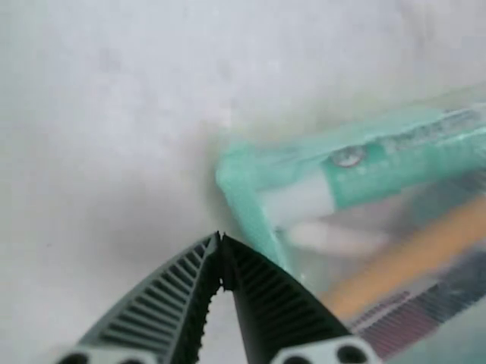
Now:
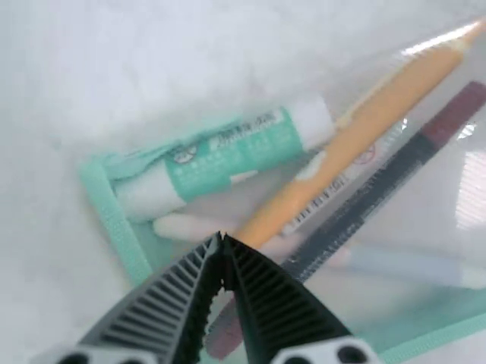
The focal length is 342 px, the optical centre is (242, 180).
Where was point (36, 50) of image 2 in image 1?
out of view
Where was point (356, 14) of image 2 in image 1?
out of view
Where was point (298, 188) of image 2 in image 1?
moved
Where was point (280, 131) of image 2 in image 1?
moved
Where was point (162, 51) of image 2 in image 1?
out of view
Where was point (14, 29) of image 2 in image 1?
out of view
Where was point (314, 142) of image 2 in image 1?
moved
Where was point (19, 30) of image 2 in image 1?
out of view
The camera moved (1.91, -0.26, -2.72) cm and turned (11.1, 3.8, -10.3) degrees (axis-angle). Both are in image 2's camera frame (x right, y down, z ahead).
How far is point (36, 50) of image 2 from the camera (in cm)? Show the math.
In image 1: out of view, so can't triangulate
Estimated depth ~ 13.8 cm
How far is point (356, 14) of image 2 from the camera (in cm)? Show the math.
In image 1: out of view, so can't triangulate
Estimated depth ~ 14.2 cm
